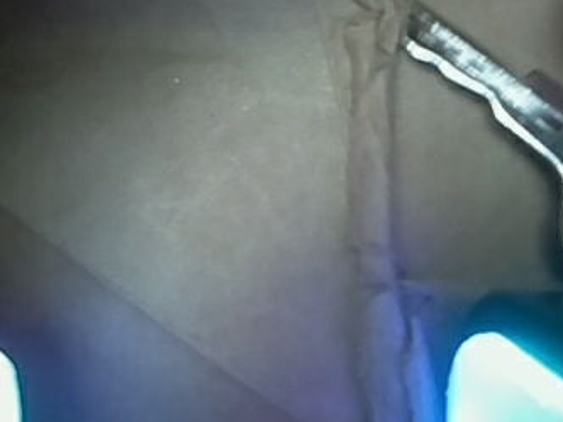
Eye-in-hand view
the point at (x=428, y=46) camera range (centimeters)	7.3
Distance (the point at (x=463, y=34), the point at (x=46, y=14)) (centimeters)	5.7
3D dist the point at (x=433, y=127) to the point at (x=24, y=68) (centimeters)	5.6
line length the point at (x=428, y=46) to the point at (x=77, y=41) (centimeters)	4.8
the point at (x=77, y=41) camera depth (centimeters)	7.4
